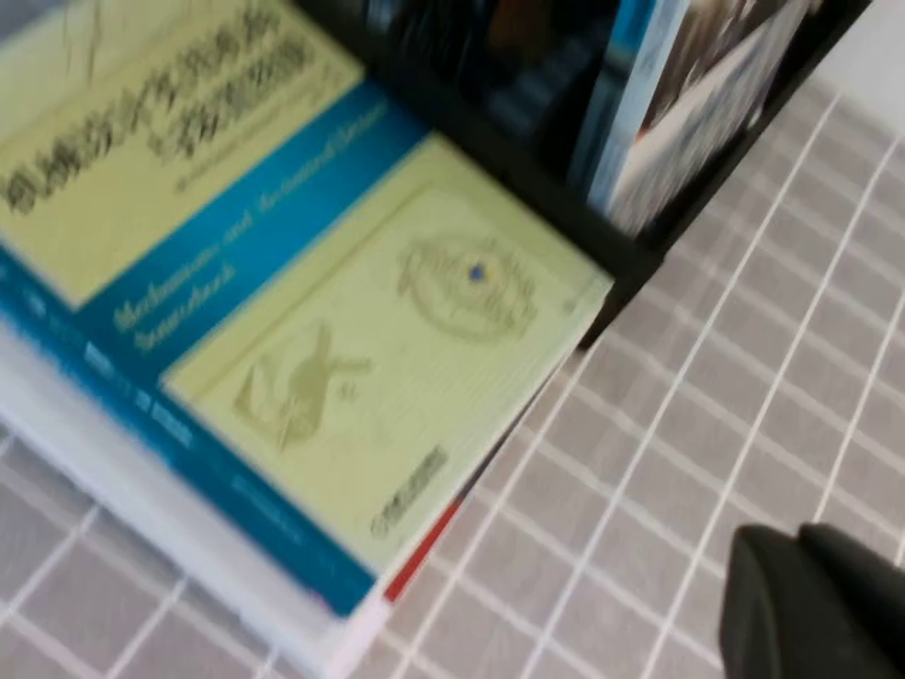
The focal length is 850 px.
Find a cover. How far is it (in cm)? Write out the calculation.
Position in the image: (269, 268)
Endpoints: (70, 99), (482, 454)
Size in the image = √((482 − 70)² + (454 − 99)²) = 544 px
Physical size ≈ 23.5 cm
Depth = focal length × physical size ÷ size in the image = 850 × 23.5 ÷ 544 = 36.7 cm
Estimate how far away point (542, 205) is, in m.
0.403
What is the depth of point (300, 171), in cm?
38.9
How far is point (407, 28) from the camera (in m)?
0.416
